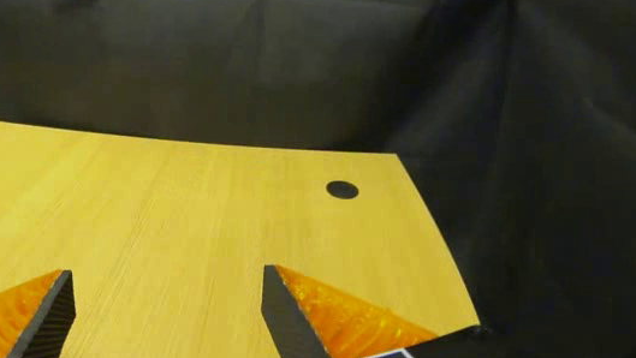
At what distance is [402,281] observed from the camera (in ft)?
1.491

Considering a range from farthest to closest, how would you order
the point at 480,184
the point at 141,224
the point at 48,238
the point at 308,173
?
the point at 480,184, the point at 308,173, the point at 141,224, the point at 48,238

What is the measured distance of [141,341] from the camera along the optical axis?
0.306 m

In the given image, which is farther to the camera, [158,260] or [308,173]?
[308,173]

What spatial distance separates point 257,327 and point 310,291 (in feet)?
0.833

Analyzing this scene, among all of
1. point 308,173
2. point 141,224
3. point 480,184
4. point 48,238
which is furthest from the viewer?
point 480,184

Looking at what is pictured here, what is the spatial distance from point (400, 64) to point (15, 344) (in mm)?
712

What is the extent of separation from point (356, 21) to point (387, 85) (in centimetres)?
14.3

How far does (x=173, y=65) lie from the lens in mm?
624

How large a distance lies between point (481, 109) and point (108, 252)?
72.1 cm

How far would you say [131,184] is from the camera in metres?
0.525

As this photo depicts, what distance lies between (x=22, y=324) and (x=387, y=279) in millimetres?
414

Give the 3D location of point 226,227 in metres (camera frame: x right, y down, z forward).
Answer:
(-0.111, 0.069, 0.486)

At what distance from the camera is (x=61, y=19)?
1.771 feet

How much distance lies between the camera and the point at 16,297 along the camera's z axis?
0.098m

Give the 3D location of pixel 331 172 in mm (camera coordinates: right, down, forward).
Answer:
(23, -13, 663)

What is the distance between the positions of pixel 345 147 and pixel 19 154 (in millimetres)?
594

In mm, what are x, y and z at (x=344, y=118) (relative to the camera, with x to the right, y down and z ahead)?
(52, -123, 726)

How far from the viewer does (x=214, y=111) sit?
26.80 inches

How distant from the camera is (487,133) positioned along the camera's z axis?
2.586 ft

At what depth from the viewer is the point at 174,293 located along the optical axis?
37.0 cm

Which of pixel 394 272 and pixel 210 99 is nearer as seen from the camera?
pixel 394 272

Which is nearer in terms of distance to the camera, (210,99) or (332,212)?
(332,212)
